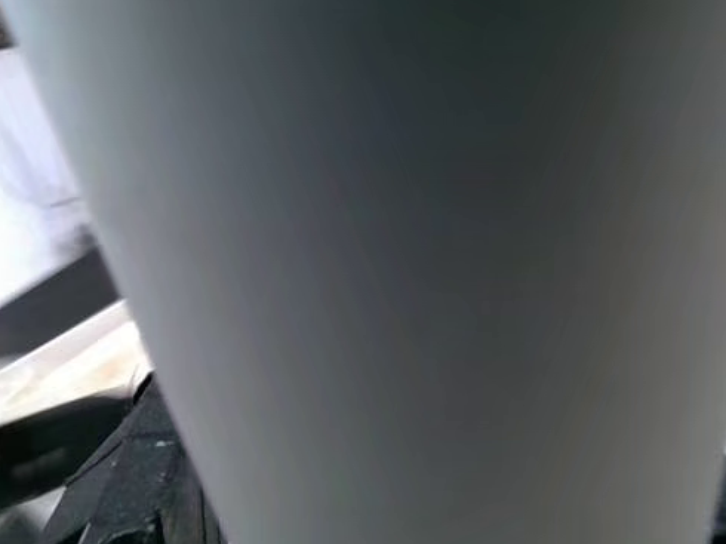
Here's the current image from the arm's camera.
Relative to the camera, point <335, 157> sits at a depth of 4.0 centimetres.
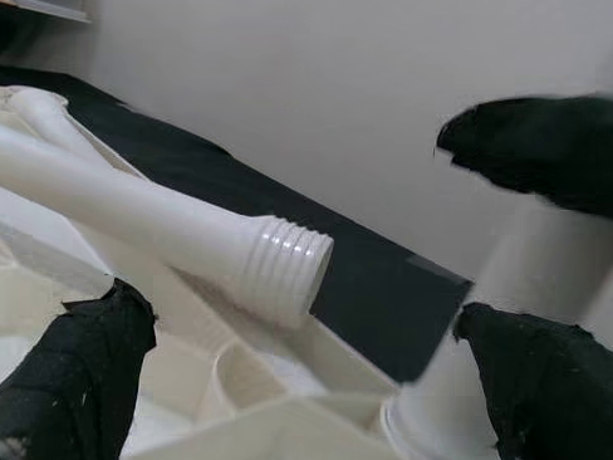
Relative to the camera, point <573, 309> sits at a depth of 17.3 centimetres.
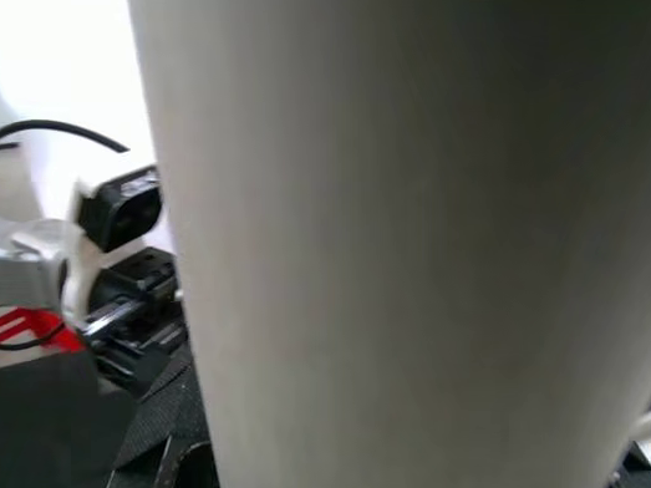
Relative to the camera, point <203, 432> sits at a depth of 6.4 centimetres.
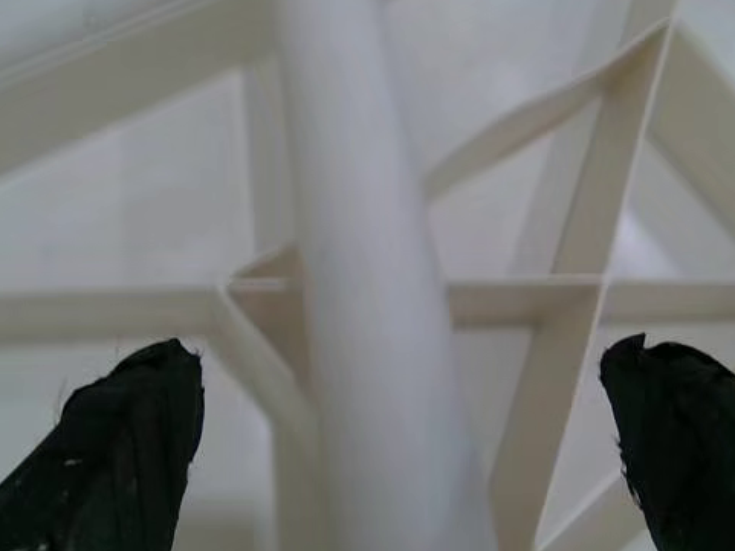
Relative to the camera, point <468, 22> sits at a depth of 20.2 centimetres.
